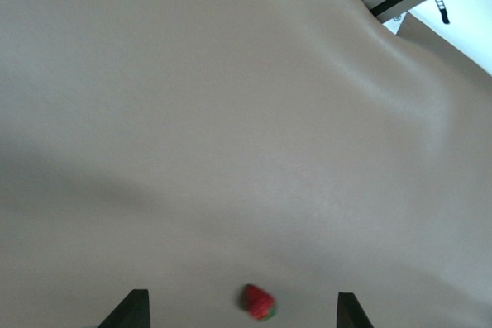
the strawberry at (258, 301) distance along gripper axis (cm) ... 16.9
